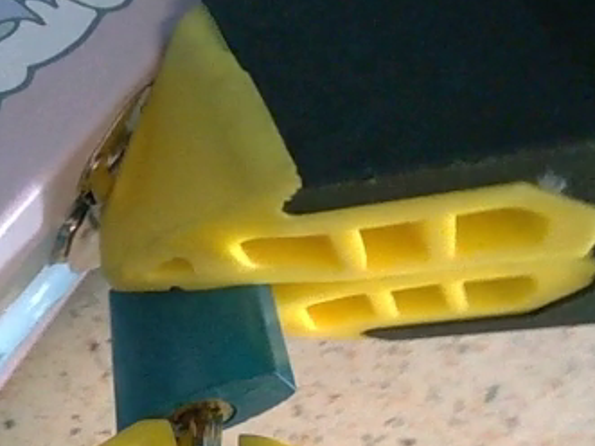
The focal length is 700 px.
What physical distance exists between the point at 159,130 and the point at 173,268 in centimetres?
2.0

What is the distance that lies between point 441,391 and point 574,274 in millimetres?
112

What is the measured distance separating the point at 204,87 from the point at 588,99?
0.146 ft

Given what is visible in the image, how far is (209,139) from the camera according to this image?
0.286ft

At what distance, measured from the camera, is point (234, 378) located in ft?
0.29

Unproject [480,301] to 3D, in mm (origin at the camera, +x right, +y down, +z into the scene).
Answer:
(26, 11, 104)

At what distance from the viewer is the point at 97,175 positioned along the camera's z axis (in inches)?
4.22

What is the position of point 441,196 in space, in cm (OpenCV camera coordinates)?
(1.5, -0.3, 7.6)

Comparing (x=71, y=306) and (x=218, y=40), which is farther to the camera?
(x=71, y=306)

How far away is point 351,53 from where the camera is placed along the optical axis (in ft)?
0.27

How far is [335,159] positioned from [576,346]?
18.0 centimetres

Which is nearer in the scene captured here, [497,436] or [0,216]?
[0,216]

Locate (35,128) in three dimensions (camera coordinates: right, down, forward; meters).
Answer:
(-0.037, -0.013, 0.094)

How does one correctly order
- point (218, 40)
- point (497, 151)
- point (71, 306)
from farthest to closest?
1. point (71, 306)
2. point (218, 40)
3. point (497, 151)

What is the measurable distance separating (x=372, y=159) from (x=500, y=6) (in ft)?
0.07

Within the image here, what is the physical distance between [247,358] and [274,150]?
0.03m

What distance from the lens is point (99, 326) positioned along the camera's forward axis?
6.45 inches

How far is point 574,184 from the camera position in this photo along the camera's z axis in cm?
7.5

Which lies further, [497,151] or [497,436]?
[497,436]

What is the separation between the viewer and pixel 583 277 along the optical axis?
9.6cm

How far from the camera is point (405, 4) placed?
0.08 m

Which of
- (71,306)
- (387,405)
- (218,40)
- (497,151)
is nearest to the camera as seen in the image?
(497,151)

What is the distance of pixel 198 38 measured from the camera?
3.74 inches
